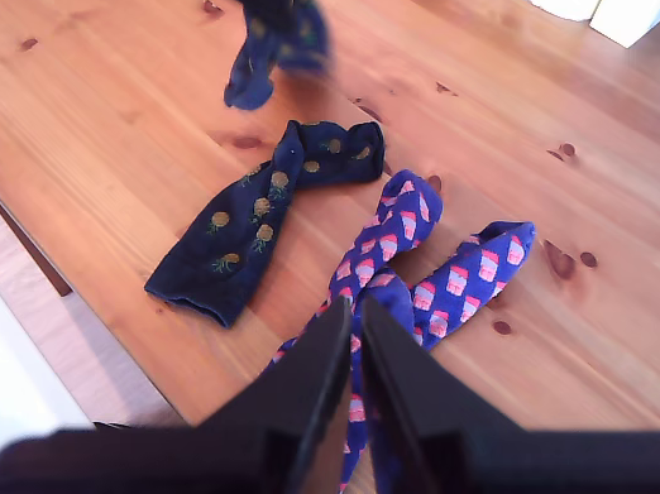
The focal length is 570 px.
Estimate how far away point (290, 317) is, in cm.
45.7
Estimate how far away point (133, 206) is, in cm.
51.3
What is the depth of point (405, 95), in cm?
62.0
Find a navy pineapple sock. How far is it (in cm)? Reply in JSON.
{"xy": [213, 272], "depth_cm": 46.0}
